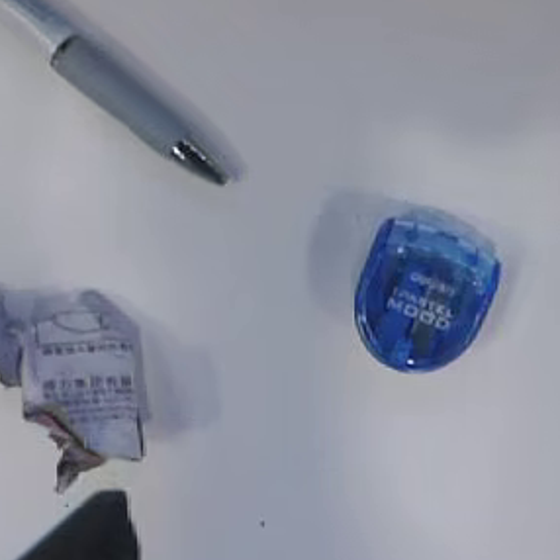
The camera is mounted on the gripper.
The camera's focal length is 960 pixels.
The span of the blue pencil sharpener from edge to edge is 35 millimetres.
